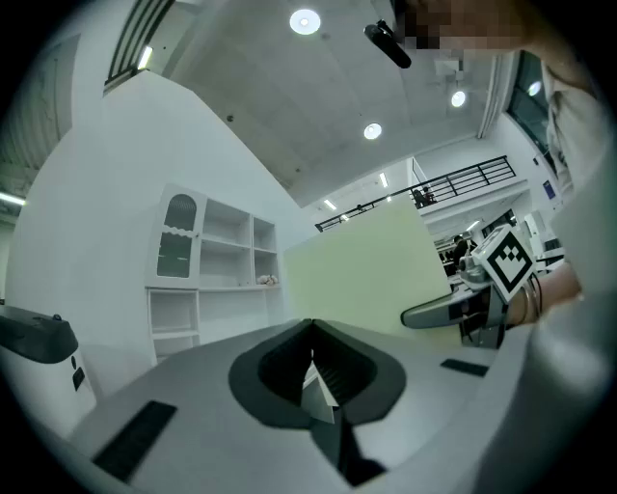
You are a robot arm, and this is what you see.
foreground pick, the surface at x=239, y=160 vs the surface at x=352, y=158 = the surface at x=239, y=160
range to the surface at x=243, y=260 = 113 centimeters
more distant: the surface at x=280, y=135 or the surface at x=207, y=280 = the surface at x=280, y=135
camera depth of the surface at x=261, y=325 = 118 centimeters
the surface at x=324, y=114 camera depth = 317 centimeters
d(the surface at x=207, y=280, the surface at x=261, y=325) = 62 centimeters
